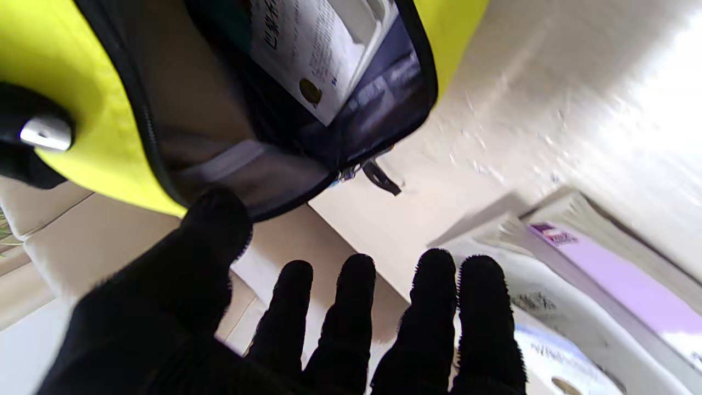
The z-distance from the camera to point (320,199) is 522 mm.
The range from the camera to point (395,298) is 525 mm.
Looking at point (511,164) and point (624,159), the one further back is point (511,164).
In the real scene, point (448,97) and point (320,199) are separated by 335 mm, point to point.
